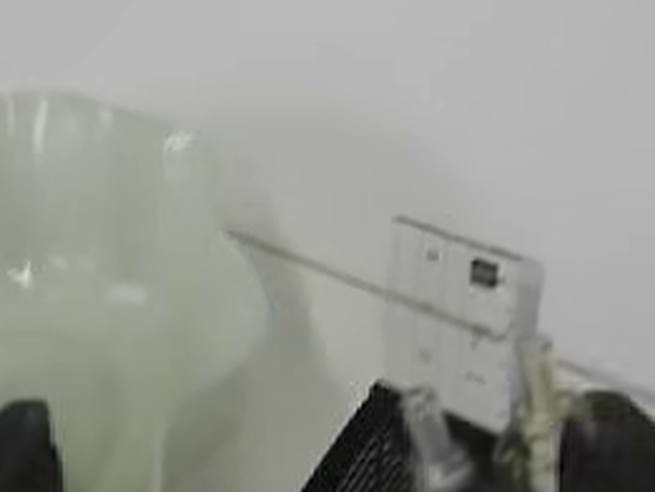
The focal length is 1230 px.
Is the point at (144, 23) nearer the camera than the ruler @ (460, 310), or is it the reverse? Should be the ruler @ (460, 310).
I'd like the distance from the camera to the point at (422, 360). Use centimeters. Looks like 22.3 centimeters.
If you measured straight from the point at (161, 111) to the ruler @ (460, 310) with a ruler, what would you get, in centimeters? The distance is about 28.5 centimeters.
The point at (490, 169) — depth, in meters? Estimated at 0.404 meters.
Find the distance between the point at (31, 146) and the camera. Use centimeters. Estimated at 41.3 centimeters.
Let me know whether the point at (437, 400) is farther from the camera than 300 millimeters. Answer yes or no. no
